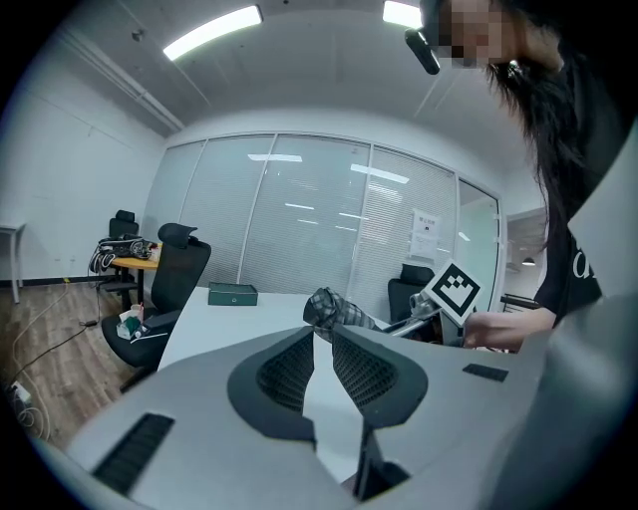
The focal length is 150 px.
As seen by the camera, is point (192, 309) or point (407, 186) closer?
point (192, 309)

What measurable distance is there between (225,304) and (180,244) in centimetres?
50.8

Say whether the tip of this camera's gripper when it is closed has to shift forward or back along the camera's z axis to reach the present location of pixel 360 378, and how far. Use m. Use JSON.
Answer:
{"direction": "back", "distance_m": 0.048}

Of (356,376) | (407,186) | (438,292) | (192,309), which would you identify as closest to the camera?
(356,376)

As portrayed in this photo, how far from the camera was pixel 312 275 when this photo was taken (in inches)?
53.93

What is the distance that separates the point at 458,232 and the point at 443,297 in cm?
180.0

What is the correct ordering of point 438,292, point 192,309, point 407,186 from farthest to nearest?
point 407,186, point 192,309, point 438,292

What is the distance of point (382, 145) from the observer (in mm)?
1347

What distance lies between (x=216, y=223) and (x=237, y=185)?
0.470 meters

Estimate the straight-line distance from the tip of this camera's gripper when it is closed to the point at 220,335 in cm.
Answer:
49.3

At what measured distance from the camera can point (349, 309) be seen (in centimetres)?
19.8

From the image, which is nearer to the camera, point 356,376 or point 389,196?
point 356,376

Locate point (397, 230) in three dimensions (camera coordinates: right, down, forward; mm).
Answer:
(737, -227, 1344)

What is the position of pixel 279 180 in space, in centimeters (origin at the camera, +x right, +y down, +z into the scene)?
(-41.2, -74.7, 141.2)

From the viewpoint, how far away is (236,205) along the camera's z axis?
1.425 meters

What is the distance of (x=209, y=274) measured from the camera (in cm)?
141.2

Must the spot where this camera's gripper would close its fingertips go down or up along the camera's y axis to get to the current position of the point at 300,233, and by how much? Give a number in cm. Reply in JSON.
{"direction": "up", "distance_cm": 24.6}

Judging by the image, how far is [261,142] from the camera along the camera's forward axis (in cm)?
144.0

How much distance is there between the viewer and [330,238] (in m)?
1.372

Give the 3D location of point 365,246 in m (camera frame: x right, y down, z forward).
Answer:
(0.415, -0.071, 1.354)

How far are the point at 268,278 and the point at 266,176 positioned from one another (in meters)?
1.043

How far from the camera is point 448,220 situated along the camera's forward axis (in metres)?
1.321

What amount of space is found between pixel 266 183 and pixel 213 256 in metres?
0.953

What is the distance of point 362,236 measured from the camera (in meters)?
1.357

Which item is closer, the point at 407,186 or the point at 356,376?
the point at 356,376

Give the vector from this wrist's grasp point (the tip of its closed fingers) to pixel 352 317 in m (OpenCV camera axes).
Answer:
(0.035, 0.032, 0.081)

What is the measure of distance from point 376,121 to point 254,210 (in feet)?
5.745
